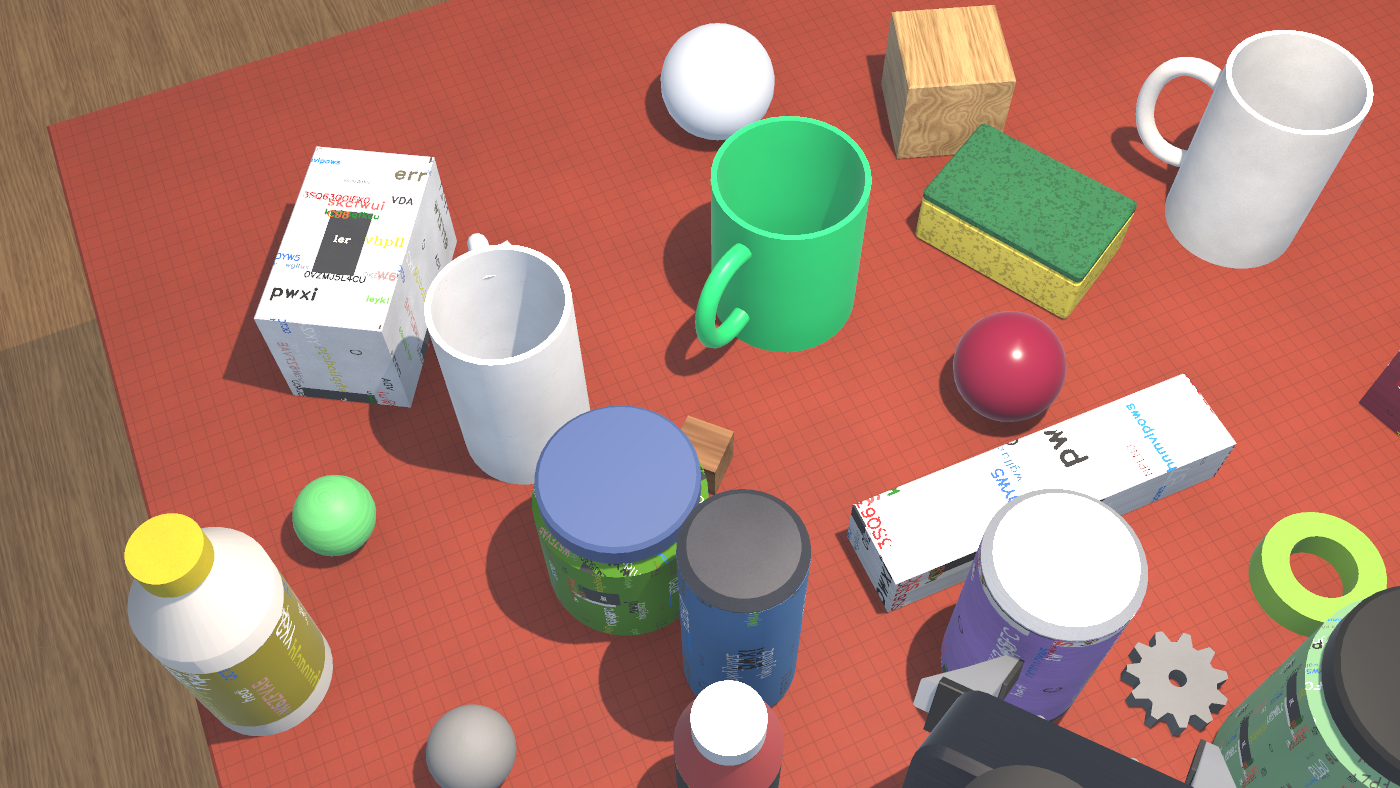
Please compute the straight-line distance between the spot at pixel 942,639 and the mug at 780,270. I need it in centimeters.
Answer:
19.6 centimetres
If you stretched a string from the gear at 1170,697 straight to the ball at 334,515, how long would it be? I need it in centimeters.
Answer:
39.9 centimetres
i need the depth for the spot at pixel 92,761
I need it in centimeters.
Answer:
131.8 centimetres
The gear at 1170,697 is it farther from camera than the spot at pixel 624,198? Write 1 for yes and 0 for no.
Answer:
0
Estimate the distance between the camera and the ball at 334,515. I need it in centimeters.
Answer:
64.2 centimetres
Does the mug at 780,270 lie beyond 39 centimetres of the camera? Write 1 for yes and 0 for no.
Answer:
1
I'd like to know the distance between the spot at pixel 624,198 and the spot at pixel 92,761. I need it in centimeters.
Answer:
89.8 centimetres
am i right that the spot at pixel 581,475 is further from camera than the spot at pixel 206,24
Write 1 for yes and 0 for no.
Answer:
0
